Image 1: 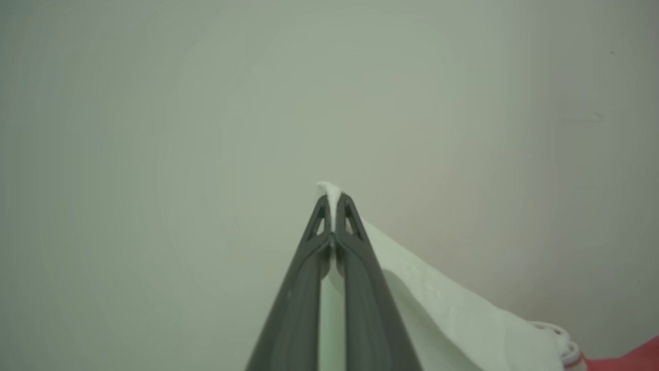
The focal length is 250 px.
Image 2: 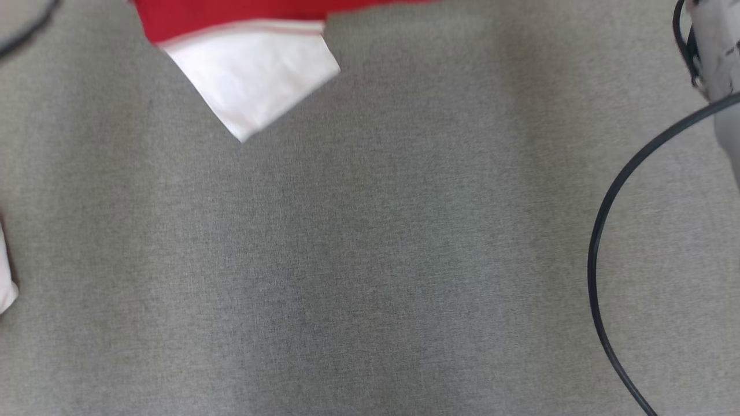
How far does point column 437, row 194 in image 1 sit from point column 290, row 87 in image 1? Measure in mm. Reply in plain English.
Somewhere around 232 millimeters.
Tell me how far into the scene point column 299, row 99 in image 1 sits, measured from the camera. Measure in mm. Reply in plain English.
Depth: 302 millimeters.
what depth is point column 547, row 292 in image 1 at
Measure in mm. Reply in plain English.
I'd estimate 359 millimeters.
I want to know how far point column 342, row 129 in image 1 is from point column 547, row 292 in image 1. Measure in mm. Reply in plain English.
Somewhere around 391 millimeters.
